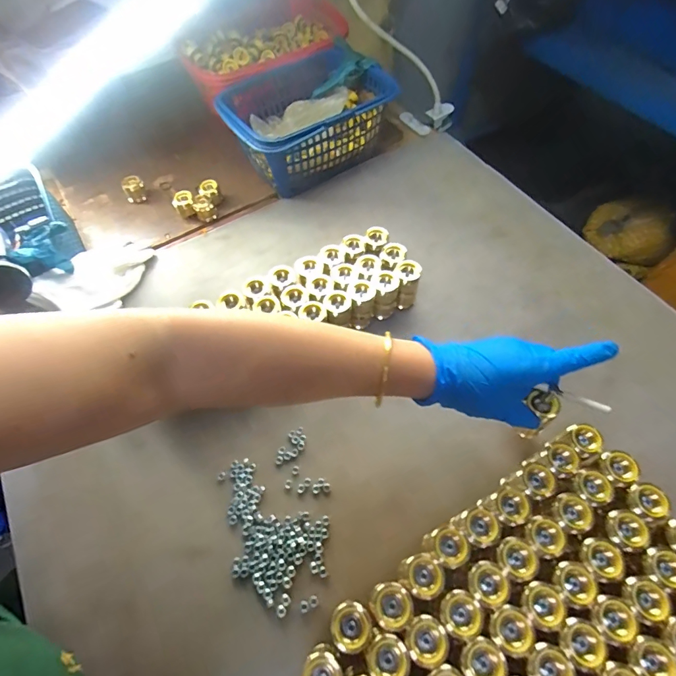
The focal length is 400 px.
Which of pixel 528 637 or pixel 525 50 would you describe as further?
pixel 525 50

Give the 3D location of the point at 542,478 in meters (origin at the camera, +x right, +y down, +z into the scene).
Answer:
(0.182, 0.125, 0.357)

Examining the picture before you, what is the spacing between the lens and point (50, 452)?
0.229 m

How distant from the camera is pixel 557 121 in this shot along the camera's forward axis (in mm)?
1161

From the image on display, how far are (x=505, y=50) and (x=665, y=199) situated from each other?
2.090 feet

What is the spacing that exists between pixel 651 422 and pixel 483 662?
314 millimetres

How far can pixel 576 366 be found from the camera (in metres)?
0.333

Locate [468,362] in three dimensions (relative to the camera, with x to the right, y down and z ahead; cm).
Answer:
(10.6, 2.0, 32.6)

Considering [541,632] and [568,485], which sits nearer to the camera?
[541,632]

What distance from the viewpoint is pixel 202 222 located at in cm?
62.0

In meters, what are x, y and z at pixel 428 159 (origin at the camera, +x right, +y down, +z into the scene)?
(0.151, -0.297, 0.668)

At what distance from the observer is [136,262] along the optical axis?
1.856 ft

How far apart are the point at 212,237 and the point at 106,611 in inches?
18.56

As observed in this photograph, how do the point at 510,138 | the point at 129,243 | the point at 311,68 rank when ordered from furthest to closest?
the point at 510,138 > the point at 311,68 > the point at 129,243

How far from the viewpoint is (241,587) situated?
0.366m

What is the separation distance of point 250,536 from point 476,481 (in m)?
0.230

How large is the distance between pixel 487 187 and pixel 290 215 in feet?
1.020

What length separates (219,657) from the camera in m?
0.341

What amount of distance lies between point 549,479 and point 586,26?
1.099 metres

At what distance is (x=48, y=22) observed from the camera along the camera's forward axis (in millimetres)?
728

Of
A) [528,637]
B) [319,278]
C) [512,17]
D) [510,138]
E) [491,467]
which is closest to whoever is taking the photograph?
[528,637]

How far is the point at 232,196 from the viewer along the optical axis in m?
0.648

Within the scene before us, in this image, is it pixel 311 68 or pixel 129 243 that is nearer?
pixel 129 243
